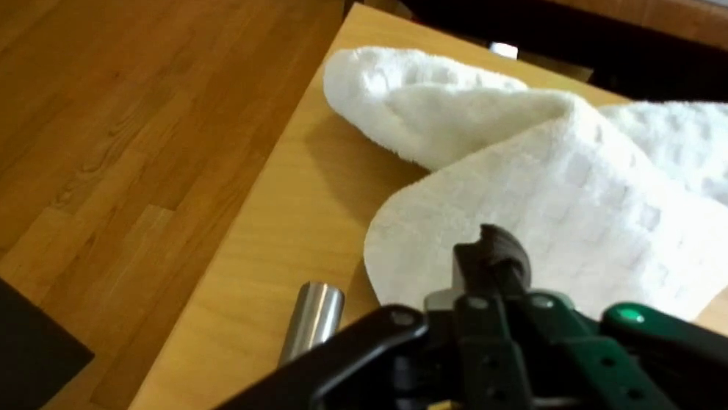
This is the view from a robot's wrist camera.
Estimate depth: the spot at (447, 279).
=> ~24.8 centimeters
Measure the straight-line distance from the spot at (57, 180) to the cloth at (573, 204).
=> ~116.9 centimeters
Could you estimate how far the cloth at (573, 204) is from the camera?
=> ~22.7 centimeters
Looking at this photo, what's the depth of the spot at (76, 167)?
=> ~116.5 centimeters
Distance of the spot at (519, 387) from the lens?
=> ~8.9 centimeters
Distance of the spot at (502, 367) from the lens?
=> ~9.5 centimeters
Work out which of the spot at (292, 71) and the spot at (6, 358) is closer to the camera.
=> the spot at (6, 358)
